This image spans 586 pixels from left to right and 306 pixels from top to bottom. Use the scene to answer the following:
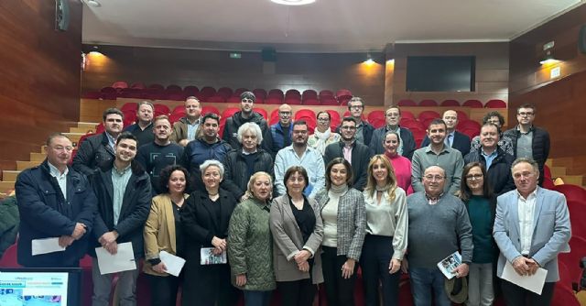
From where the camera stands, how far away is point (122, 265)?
104 inches

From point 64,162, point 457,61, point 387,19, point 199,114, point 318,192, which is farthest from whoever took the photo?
point 457,61

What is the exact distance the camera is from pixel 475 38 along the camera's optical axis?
8367mm

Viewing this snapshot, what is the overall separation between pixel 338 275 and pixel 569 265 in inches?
69.0

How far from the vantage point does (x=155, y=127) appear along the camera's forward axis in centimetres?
332

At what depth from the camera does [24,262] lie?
250cm

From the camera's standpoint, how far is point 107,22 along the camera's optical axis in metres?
7.91

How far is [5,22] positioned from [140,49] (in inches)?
201

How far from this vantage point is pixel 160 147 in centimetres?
334

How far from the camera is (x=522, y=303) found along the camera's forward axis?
2.70 meters

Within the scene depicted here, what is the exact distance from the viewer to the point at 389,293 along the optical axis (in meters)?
2.83

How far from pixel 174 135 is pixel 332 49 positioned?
6153 mm

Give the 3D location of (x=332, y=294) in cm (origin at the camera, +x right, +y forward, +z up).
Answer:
(25, 287, -88)

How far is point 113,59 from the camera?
10.0 metres

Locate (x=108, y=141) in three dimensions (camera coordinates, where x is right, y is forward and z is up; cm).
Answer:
(-130, 325, 8)

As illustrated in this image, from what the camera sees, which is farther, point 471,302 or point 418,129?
point 418,129

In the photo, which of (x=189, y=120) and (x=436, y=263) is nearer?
(x=436, y=263)

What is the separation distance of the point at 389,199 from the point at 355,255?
0.41 m

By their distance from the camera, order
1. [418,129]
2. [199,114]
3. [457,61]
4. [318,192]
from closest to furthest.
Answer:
[318,192] → [199,114] → [418,129] → [457,61]

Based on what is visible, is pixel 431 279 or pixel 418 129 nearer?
pixel 431 279

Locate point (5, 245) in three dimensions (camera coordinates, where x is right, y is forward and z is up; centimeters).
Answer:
(-200, 320, -65)

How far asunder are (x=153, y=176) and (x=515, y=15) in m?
6.08

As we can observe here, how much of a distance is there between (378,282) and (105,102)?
6142 mm
